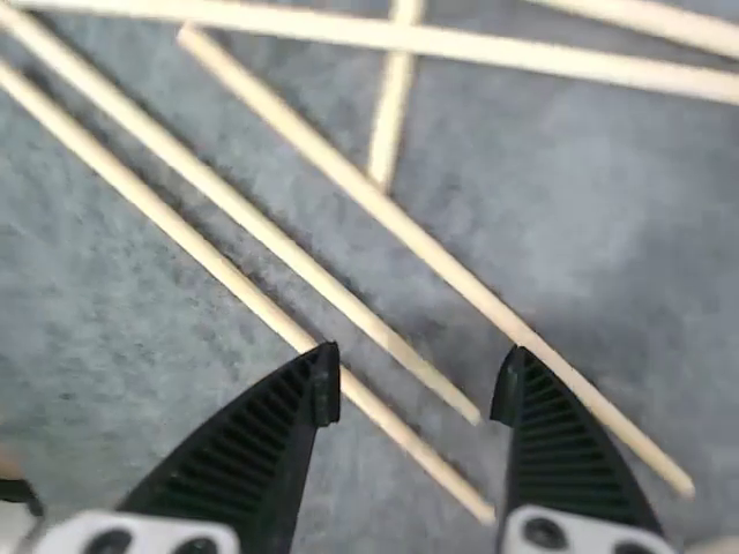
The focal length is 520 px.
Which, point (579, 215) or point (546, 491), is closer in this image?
point (546, 491)

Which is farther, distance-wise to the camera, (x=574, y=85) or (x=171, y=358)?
(x=171, y=358)

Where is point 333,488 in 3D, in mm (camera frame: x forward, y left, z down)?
(185, 17, 75)

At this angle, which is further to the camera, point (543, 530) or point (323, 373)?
point (323, 373)

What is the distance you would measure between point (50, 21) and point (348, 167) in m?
0.077

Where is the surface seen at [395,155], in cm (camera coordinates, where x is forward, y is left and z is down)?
(13.1, -0.4, -3.1)

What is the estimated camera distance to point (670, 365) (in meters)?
0.155

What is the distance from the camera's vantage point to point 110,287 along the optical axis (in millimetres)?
152

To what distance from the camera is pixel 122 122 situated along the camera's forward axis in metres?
0.128

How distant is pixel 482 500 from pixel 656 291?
9.3cm

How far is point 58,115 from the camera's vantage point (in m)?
0.128

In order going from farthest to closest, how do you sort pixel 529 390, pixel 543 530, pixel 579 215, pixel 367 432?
pixel 367 432 → pixel 579 215 → pixel 529 390 → pixel 543 530

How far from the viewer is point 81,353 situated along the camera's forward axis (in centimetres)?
16.3

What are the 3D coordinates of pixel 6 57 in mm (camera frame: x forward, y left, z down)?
(125, 90, -53)

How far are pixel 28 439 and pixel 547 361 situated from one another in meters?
0.176

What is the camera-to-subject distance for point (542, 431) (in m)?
0.098

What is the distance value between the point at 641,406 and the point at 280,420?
117mm

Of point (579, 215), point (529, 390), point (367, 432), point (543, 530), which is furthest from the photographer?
point (367, 432)

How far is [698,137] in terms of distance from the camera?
126 mm

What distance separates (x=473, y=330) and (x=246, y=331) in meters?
0.068

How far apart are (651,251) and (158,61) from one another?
0.133 meters

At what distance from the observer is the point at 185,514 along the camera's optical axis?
0.080 m

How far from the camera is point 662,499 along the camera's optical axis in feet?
0.588
